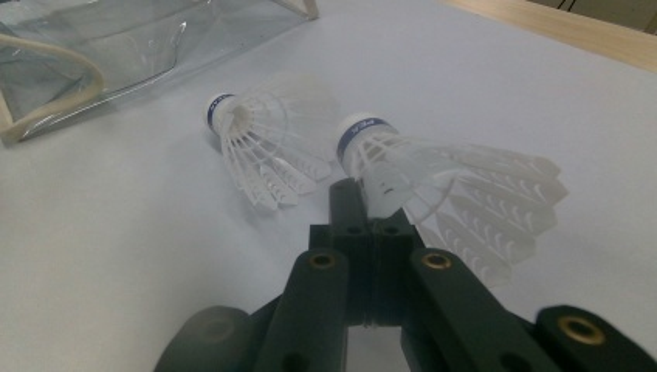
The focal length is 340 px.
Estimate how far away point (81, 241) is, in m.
0.164
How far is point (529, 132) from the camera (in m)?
0.192
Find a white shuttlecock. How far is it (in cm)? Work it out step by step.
Pixel: (478, 194)
Endpoints: (359, 182), (544, 229)
Size in the image = √((544 − 359)² + (229 − 182)²) = 191 px
Physical size ≈ 6.7 cm
Distance = focal length × physical size ÷ size in the image = 340 × 6.7 ÷ 191 = 11.9 cm
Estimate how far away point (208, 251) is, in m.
0.156
